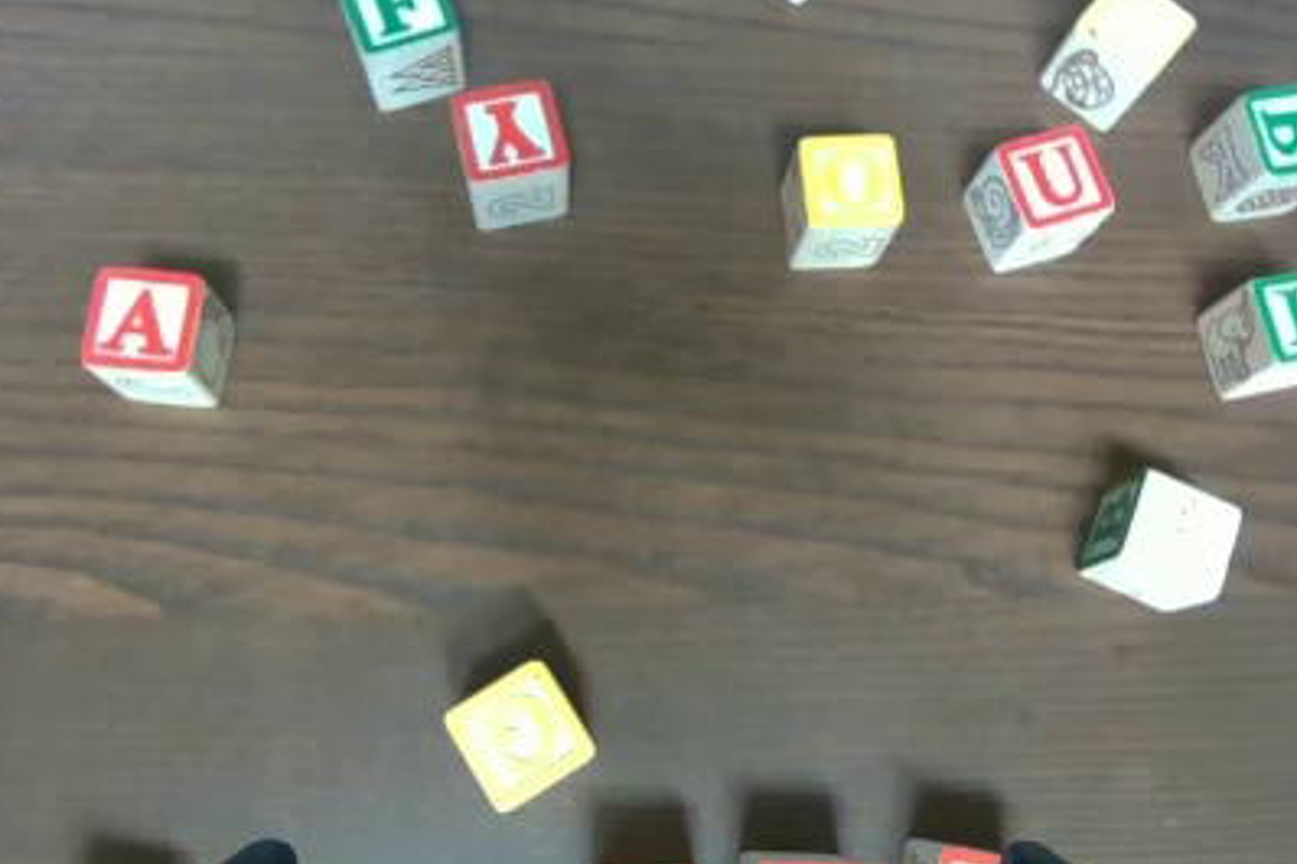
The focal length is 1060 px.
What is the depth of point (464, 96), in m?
0.315
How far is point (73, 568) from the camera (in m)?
0.309
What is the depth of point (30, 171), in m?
0.333
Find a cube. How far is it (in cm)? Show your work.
Pixel: (161, 330)
Edges: (88, 329), (234, 345)
Span in pixels = sqrt((234 - 88)**2 + (345 - 329)**2) = 147 px
Physical span ~ 4.0 cm
Distance = focal length * physical span / span in pixels = 1060 * 4.0 / 147 = 28.8 cm
